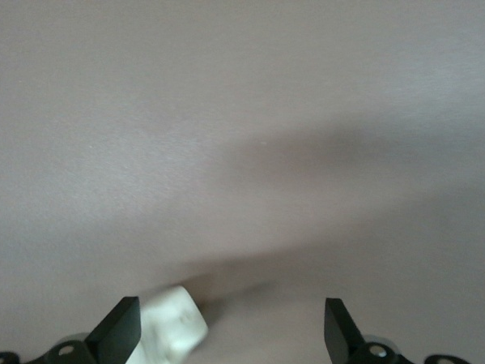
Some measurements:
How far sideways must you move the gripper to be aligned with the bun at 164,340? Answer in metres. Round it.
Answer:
0.04 metres to the left
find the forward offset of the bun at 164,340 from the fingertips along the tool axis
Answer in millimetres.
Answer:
around 6 millimetres
